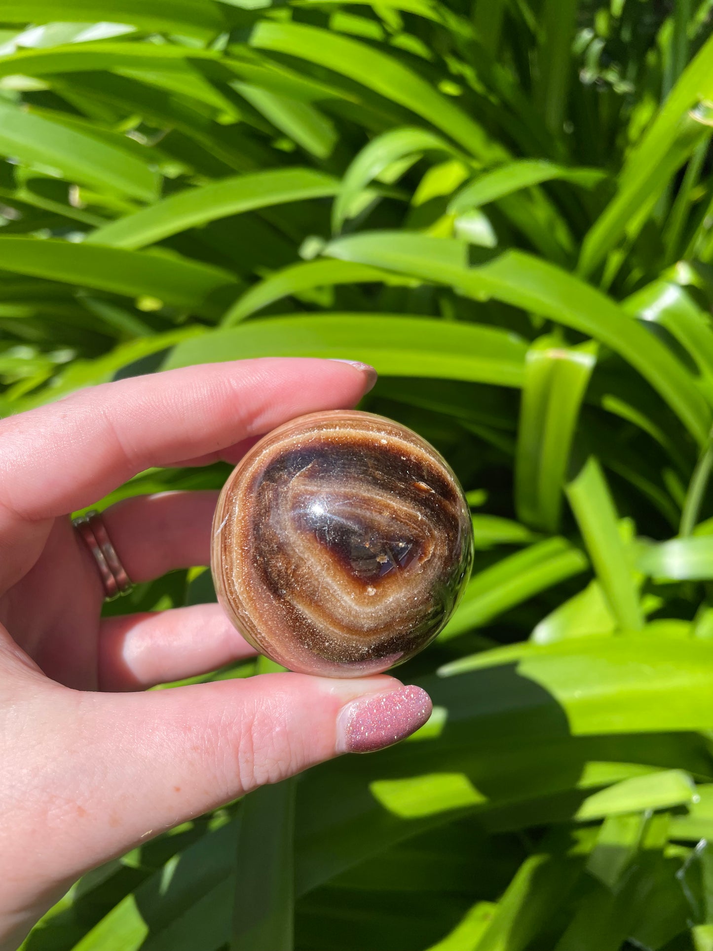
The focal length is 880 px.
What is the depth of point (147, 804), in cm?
16.9
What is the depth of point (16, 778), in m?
0.17
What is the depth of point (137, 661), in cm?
24.9
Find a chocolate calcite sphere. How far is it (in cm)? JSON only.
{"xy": [341, 545], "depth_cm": 17.3}
